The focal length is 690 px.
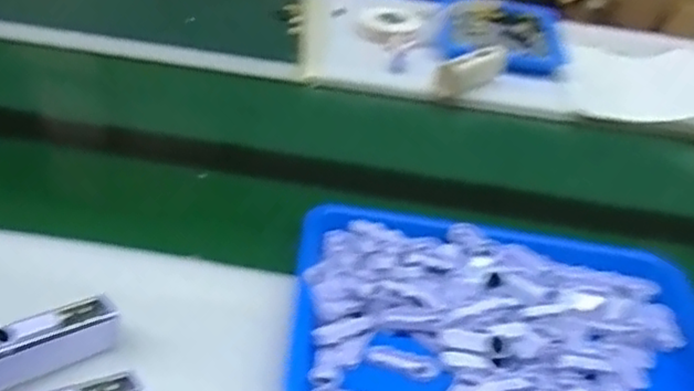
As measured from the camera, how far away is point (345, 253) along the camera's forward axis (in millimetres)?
608

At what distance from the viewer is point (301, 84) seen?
36.59 inches

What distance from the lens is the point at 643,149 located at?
1030 millimetres

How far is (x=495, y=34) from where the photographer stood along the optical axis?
1.098m

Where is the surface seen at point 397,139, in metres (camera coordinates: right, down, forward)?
(0.066, -0.076, 0.992)

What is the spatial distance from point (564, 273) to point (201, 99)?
54.4cm

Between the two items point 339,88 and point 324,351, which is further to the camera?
point 339,88

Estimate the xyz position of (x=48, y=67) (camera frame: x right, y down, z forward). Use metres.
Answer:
(-0.446, -0.192, 0.991)

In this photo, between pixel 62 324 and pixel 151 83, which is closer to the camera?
pixel 62 324

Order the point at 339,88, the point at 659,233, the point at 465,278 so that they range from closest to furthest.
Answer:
the point at 465,278 < the point at 659,233 < the point at 339,88

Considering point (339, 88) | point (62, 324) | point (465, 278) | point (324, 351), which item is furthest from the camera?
point (339, 88)

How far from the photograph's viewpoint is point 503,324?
56.9 centimetres

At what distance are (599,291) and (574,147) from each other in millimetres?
405

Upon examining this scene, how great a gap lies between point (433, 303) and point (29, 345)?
1.039ft

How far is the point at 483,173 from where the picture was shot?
1009mm

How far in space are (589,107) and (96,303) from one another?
73.7 cm

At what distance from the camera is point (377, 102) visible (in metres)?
0.970

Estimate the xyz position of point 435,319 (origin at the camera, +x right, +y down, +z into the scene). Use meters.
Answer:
(0.070, 0.101, 0.561)

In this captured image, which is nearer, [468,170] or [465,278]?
[465,278]

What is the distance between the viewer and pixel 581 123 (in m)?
0.998

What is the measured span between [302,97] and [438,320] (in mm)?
473

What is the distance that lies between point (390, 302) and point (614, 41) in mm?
785

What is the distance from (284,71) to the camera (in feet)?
3.017
